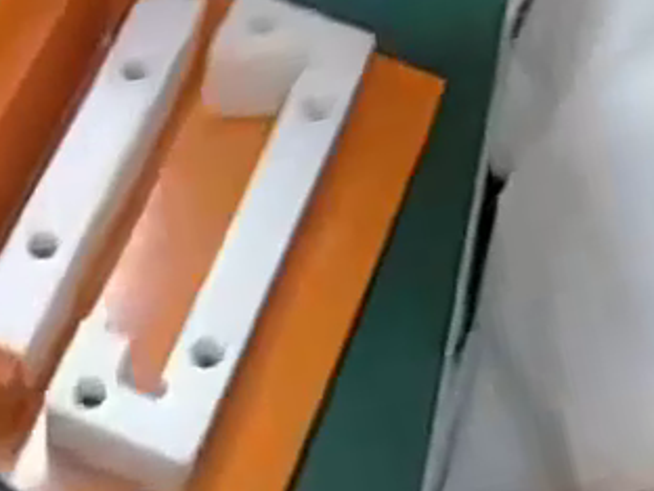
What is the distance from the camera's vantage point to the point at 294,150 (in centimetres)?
38.1

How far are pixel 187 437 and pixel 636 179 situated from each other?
0.12 meters

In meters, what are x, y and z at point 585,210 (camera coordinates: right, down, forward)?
(0.054, -0.007, 0.307)

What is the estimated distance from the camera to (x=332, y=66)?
0.39 metres

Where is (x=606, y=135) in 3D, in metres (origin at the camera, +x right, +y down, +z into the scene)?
(0.057, -0.023, 0.300)

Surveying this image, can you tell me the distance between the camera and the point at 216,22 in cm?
39.8

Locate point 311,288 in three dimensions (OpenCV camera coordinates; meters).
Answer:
(-0.005, 0.012, 0.396)

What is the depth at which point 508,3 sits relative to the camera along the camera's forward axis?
0.47 m

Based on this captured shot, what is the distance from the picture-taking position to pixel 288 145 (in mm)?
381

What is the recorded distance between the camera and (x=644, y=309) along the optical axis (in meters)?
0.28

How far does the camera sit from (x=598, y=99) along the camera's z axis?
1.001 feet

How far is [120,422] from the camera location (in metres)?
0.34

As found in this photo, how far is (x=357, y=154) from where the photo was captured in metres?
0.42
